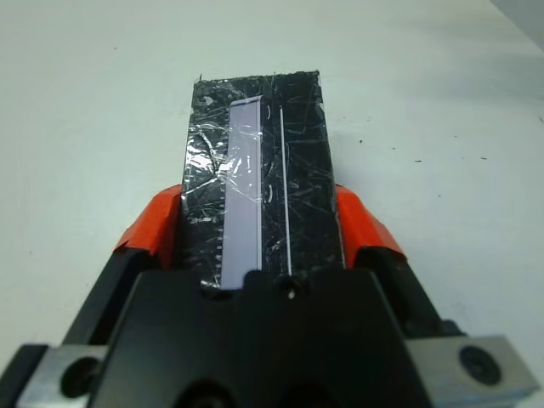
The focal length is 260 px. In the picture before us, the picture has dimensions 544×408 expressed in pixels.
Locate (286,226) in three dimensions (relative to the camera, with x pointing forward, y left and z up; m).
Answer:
(0.098, -0.012, -0.005)

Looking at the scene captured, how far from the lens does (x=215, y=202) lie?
4.15 inches

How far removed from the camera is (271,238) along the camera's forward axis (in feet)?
0.316

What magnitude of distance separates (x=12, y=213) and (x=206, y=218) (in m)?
0.131

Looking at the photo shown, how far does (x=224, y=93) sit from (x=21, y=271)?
0.458 ft

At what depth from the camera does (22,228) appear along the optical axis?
14.3cm

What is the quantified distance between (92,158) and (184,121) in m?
0.063

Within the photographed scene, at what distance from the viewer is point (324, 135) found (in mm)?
112

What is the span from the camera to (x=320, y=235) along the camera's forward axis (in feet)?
0.312

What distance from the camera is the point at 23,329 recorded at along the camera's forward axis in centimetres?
11.7

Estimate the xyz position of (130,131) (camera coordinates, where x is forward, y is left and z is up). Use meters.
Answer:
(0.174, 0.085, 0.056)

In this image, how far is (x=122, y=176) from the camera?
0.156 m

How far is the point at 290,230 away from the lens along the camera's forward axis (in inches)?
3.81

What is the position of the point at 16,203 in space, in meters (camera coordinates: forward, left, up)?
(0.151, 0.143, 0.006)

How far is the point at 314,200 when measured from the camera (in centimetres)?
10.1

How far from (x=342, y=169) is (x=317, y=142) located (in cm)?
4.7

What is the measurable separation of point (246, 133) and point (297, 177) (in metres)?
0.033

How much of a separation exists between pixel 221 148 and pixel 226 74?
112mm
